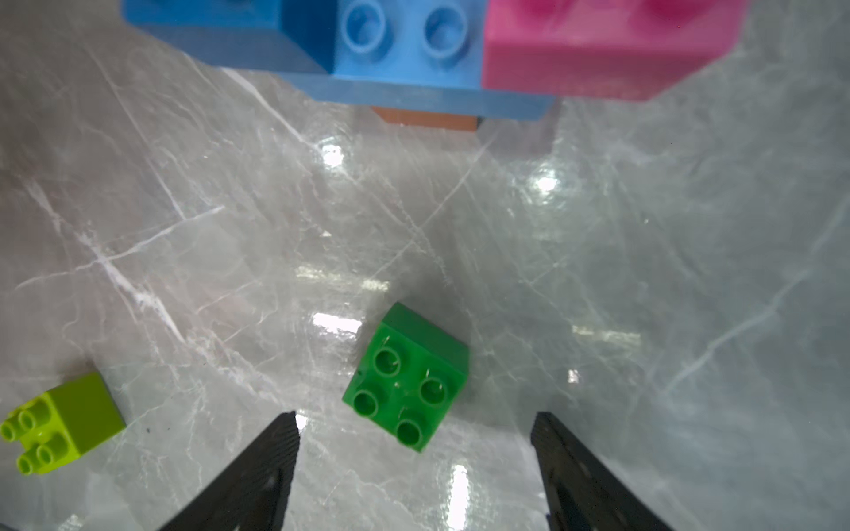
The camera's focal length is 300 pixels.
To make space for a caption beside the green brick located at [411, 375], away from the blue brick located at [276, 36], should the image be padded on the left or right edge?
right
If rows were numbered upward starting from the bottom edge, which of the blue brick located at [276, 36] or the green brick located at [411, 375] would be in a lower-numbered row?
the green brick
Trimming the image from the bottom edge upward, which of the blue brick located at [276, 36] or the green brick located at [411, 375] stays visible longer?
the blue brick
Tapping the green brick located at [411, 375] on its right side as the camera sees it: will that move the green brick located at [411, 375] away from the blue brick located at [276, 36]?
no
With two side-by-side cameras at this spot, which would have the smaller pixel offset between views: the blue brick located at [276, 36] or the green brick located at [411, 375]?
the green brick
